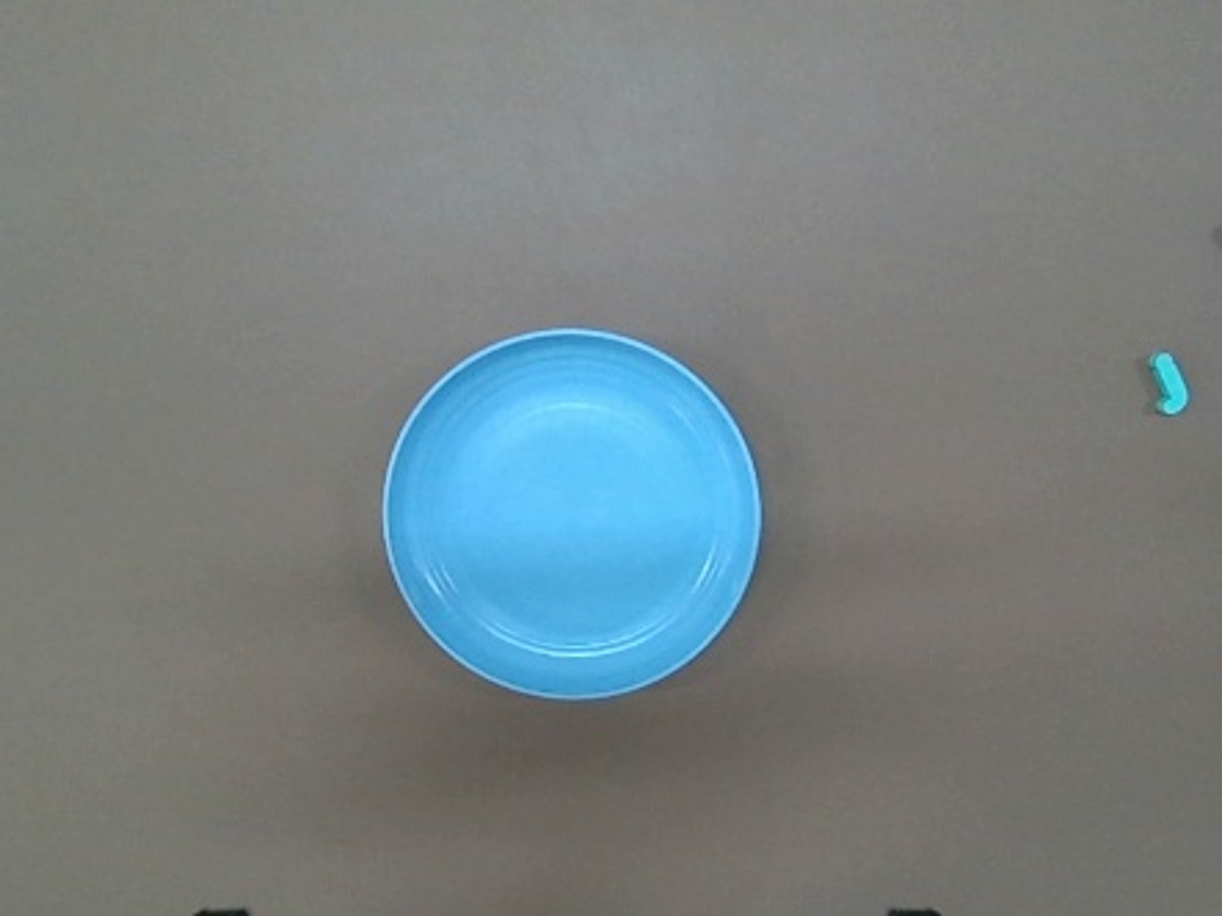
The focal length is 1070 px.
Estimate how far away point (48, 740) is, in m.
0.603
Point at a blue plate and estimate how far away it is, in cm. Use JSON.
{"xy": [572, 495], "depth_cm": 57.7}
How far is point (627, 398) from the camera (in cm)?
56.7
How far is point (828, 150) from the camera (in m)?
0.549
